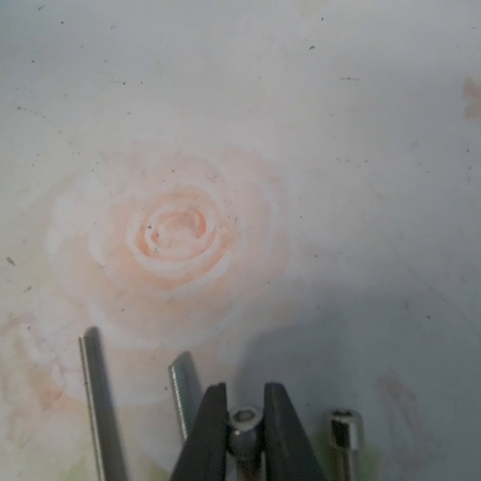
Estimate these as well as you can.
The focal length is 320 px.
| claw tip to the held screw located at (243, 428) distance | 1.4 cm |
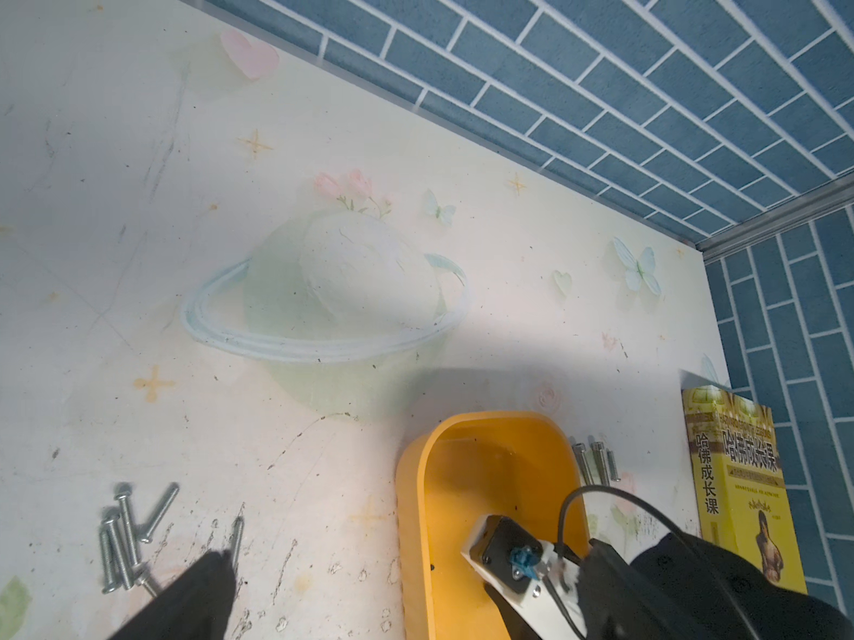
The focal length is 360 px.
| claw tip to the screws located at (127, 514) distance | 22.9 cm |
